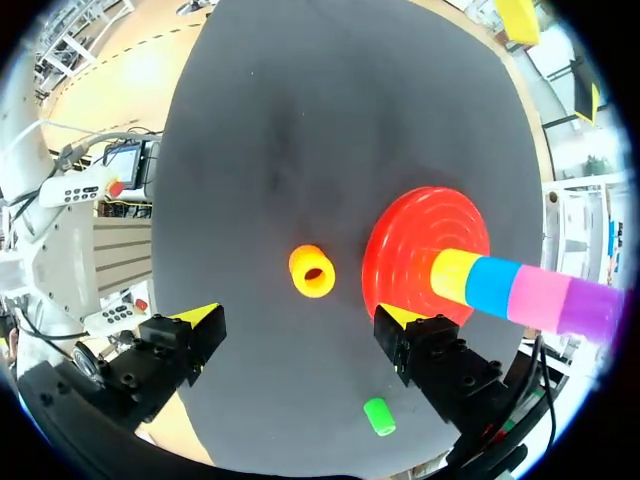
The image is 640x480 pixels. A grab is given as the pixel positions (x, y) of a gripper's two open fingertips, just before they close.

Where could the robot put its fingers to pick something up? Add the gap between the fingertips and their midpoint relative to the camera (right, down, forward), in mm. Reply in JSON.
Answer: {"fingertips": [[281, 280], [337, 253]], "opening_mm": 48, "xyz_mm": [1, 26, 162]}

